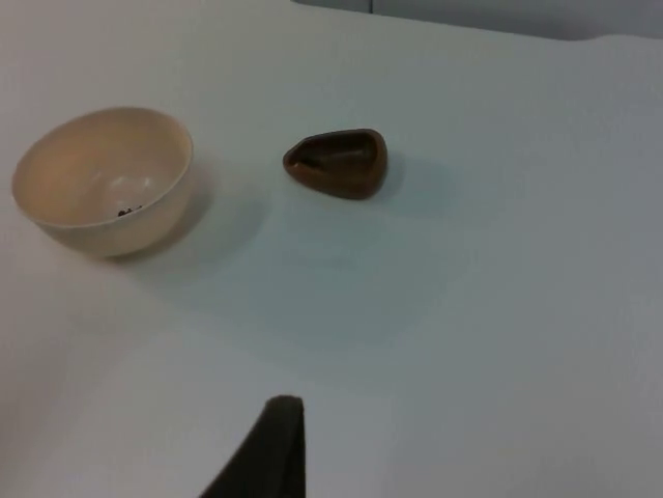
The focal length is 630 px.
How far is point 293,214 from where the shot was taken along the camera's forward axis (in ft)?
1.82

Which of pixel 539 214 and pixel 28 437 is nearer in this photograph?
pixel 28 437

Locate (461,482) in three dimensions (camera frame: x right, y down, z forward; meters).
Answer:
(0.081, 0.133, 0.390)

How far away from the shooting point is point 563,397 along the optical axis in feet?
1.38

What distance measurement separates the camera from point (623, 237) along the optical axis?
50.6cm

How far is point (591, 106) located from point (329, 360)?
373 millimetres

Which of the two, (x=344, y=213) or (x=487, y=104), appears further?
(x=487, y=104)

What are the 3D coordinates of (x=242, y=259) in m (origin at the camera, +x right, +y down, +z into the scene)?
(-0.073, -0.006, 0.526)

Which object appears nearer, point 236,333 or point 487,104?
point 236,333

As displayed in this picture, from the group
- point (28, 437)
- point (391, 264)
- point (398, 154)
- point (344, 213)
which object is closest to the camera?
point (28, 437)

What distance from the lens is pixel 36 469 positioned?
1.382 ft

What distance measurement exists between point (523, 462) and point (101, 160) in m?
0.43

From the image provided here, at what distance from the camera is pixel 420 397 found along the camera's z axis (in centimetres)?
43.0

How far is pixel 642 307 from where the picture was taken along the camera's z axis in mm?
461

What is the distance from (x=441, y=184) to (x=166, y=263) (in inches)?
9.83

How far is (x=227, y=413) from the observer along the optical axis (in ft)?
1.43

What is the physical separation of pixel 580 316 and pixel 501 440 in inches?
4.61

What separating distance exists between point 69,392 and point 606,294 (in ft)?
1.30

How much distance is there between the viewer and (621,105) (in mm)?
613

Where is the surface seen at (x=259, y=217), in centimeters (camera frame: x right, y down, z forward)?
(-6.3, -4.4, 55.7)

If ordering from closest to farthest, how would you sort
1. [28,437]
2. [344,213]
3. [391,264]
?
[28,437] → [391,264] → [344,213]

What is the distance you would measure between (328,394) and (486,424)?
0.11m

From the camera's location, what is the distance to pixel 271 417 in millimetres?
106
